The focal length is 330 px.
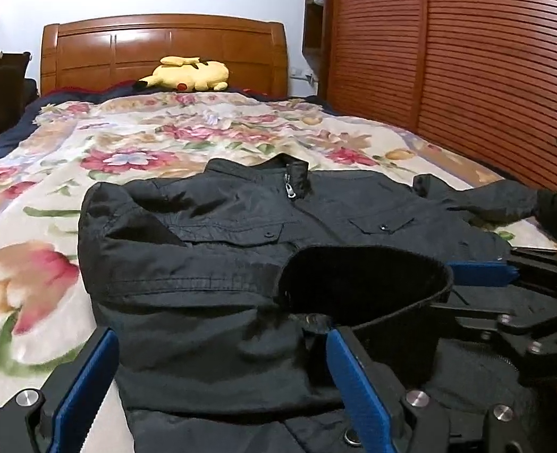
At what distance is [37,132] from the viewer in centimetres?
84.2

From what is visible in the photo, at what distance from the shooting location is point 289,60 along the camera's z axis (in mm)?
1907

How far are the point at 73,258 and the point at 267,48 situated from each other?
1.836 metres

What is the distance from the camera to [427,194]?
54.3 centimetres

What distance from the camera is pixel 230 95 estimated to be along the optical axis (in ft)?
4.819

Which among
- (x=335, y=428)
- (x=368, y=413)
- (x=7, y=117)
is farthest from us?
(x=7, y=117)

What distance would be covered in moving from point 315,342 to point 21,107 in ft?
4.878

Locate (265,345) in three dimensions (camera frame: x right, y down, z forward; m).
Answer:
(-0.006, 0.065, 0.173)

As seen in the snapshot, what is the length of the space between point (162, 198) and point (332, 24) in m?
1.623

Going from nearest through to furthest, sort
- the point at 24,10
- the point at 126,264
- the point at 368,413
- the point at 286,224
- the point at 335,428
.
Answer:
the point at 368,413 → the point at 335,428 → the point at 126,264 → the point at 286,224 → the point at 24,10

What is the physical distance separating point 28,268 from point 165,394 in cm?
21.7

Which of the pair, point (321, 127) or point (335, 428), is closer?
point (335, 428)

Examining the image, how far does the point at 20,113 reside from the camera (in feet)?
3.293

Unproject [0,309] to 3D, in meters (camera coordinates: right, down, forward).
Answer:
(-0.236, 0.069, 0.201)

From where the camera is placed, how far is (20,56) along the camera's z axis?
89.2 cm

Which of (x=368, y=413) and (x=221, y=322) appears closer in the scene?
(x=368, y=413)

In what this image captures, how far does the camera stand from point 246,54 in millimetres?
1710

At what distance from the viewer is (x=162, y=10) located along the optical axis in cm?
147.2

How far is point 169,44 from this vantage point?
1511mm

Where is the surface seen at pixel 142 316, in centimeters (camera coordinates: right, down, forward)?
(-7.9, 5.3, 17.6)

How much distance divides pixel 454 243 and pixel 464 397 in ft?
0.864

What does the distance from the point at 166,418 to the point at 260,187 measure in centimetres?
36.6
